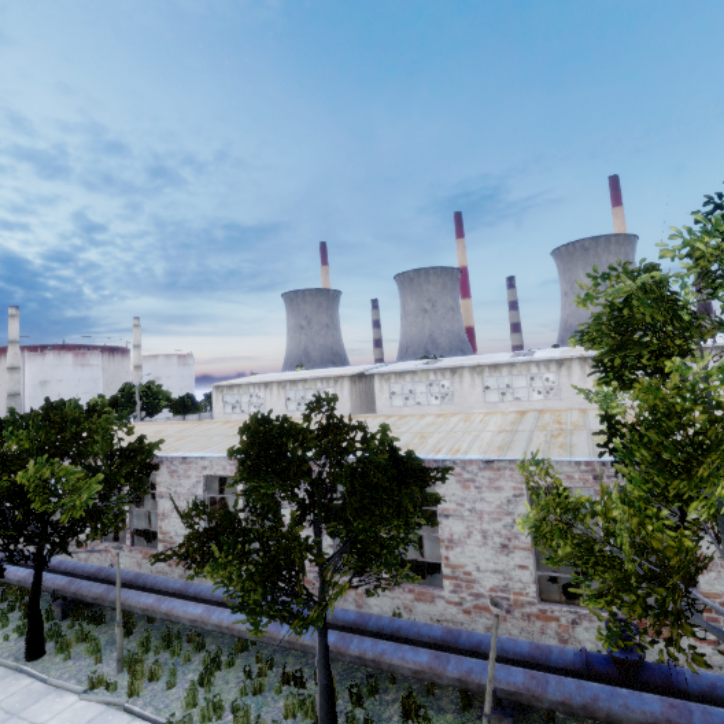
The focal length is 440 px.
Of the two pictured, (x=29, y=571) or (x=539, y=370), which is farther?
(x=539, y=370)

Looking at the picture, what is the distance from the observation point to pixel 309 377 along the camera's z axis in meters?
41.4

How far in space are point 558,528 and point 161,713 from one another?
34.5ft

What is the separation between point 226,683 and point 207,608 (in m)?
2.02

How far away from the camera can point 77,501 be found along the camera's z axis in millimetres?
12034

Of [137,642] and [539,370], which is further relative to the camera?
[539,370]

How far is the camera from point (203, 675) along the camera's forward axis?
468 inches

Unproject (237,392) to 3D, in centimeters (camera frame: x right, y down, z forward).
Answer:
(-1269, 325, 4569)

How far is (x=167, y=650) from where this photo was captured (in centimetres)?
1350

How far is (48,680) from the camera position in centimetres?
1240

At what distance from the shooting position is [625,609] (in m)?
6.96

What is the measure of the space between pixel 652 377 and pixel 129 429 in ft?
44.7

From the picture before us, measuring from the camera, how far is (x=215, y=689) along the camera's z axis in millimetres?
11622

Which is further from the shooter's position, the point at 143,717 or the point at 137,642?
the point at 137,642

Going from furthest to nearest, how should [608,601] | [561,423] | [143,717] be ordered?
1. [561,423]
2. [143,717]
3. [608,601]

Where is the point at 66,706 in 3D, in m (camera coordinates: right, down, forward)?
(-7.28, 8.53, 11.48)

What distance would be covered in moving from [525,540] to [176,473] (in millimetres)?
13380

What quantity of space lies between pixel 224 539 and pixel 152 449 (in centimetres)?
693

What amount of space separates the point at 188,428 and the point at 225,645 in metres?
12.6

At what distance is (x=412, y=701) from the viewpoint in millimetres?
9988

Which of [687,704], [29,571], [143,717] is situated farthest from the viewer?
[29,571]

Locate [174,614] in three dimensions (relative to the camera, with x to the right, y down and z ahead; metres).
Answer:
(-5.45, 7.42, 13.37)

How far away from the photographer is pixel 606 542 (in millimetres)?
6972
